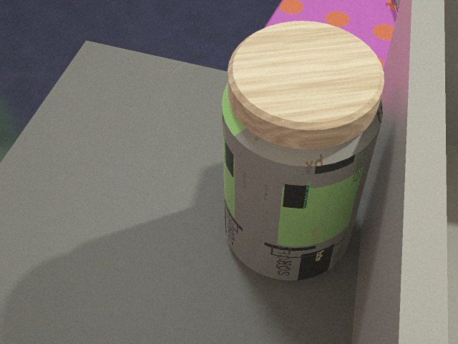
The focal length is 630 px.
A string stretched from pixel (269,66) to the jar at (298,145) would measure 1.4 inches.
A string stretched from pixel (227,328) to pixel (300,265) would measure 1.9 inches.
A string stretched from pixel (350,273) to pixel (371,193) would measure 1.7 inches.
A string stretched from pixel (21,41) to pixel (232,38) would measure 22.3 inches.
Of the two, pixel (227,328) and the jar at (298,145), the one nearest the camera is the jar at (298,145).
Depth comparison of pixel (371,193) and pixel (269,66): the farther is pixel (371,193).
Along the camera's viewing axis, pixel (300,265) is 12.0 inches out.
